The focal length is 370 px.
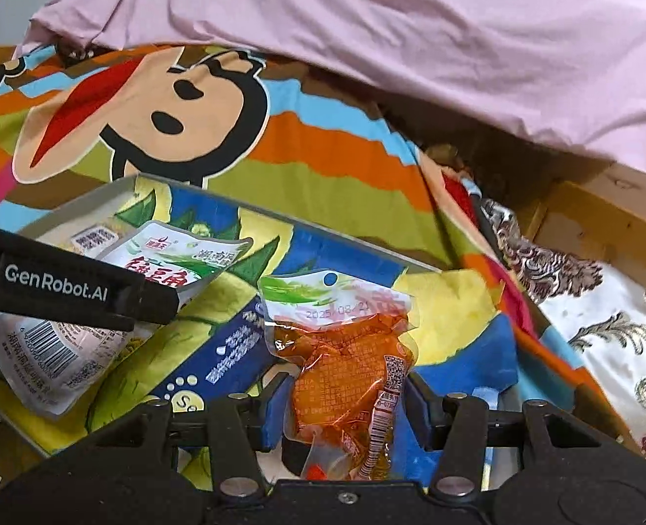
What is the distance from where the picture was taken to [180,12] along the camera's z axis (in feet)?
1.789

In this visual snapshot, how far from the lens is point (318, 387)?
0.131m

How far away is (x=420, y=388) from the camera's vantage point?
0.352 feet

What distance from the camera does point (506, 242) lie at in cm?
42.4

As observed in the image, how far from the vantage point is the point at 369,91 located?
55.3 centimetres

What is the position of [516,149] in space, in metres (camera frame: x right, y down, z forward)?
(0.387, -0.237, 0.651)

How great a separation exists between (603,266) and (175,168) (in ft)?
1.575

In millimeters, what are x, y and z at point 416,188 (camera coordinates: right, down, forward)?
(109, -89, 422)

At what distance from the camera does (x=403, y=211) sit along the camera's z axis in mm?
383

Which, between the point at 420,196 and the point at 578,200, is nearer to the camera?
the point at 420,196

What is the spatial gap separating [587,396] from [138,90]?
551 millimetres

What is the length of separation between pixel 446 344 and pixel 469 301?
4.4 cm

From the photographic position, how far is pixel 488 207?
50.4cm

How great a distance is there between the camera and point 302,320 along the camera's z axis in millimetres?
159

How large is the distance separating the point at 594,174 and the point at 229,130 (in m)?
0.552

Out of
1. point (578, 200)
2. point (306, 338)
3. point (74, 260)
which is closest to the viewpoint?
point (74, 260)

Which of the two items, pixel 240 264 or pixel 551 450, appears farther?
pixel 240 264

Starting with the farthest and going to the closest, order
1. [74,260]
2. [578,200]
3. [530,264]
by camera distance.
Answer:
[578,200] > [530,264] > [74,260]

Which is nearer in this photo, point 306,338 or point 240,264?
point 306,338

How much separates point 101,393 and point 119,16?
2.619ft

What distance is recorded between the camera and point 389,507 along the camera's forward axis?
4.9cm

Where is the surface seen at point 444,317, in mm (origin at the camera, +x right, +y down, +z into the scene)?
(94, 42, 271)

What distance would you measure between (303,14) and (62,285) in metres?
0.621
